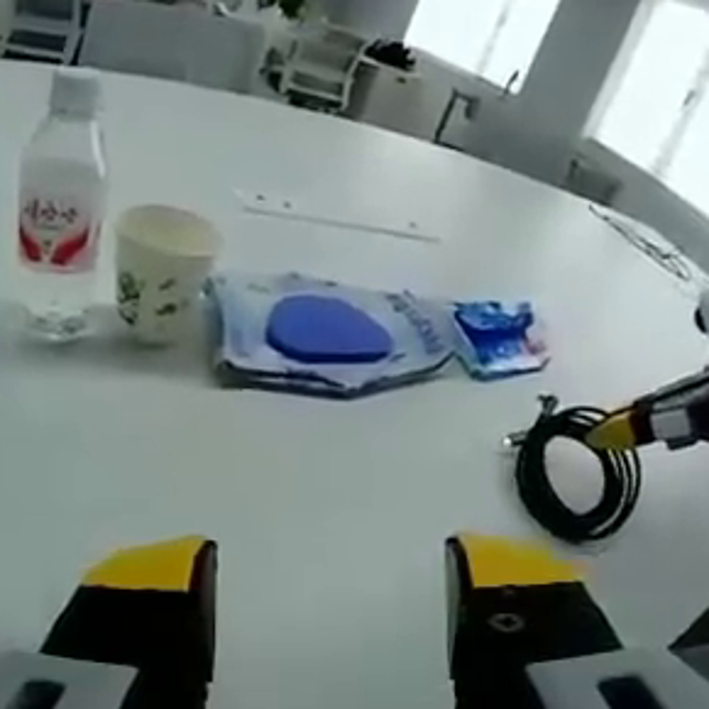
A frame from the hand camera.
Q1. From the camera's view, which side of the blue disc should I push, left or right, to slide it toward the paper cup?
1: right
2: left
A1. 1: right

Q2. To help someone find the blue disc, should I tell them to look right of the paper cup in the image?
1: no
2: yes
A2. 2: yes

